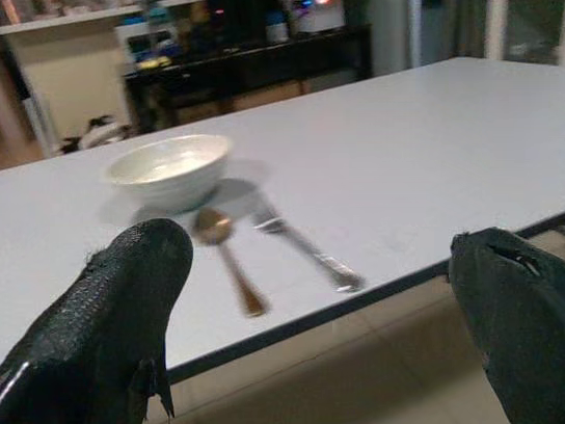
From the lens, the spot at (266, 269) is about 37.6 cm away.
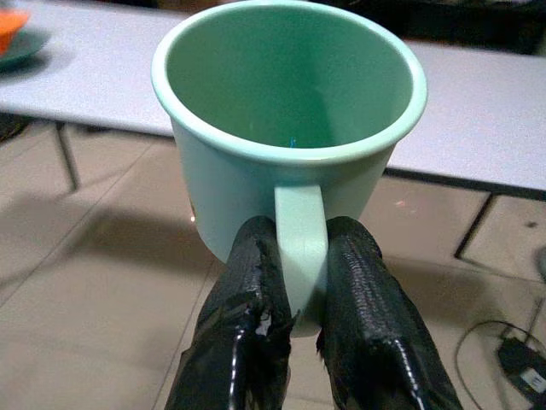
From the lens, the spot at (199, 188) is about 10.8 cm away.
